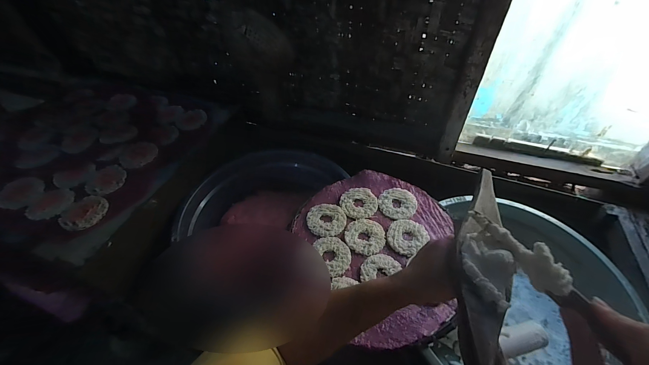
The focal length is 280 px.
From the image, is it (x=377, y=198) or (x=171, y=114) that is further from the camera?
(x=171, y=114)

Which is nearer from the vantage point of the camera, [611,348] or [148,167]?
[611,348]

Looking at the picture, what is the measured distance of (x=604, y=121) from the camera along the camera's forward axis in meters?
1.763

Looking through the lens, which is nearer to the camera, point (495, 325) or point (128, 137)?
point (495, 325)

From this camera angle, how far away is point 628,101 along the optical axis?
5.364 feet

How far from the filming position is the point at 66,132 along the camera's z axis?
66.7 cm

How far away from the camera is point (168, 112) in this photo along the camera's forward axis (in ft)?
2.433

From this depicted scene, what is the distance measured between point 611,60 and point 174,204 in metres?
2.356

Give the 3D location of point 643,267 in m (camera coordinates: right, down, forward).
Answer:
(0.580, 0.155, 0.504)

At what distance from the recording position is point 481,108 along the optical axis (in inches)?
82.67

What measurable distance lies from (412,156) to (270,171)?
484 millimetres

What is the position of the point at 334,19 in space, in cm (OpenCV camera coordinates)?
(2.8, -43.1, 73.1)

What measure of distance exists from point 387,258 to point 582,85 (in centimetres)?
208.3

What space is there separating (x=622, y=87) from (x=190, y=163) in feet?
7.691

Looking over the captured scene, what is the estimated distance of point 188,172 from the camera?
68.2 cm

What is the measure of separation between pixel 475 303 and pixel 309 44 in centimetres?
78.8

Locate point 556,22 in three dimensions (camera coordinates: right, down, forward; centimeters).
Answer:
(138.8, -95.7, 165.9)

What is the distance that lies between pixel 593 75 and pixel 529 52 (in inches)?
15.01

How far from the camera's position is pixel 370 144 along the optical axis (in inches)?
38.36

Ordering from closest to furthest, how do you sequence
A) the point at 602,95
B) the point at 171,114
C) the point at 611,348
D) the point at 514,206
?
the point at 611,348, the point at 514,206, the point at 171,114, the point at 602,95

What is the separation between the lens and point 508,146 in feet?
2.469

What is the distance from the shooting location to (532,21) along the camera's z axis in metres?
1.716

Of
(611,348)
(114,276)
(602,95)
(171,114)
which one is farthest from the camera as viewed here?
(602,95)
